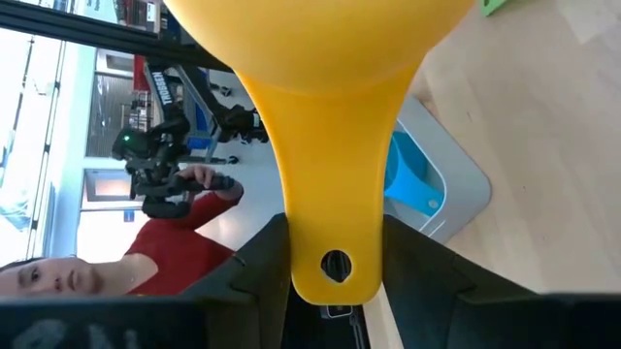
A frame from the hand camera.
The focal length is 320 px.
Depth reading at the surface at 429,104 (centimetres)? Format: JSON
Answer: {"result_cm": 39.1}
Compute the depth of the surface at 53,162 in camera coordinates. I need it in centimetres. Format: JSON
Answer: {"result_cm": 308.7}
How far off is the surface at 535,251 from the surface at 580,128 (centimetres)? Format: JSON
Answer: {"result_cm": 11.2}
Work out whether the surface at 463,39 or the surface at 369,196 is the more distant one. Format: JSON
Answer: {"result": "surface at 463,39"}
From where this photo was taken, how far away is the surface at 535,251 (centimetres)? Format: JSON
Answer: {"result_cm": 28.2}
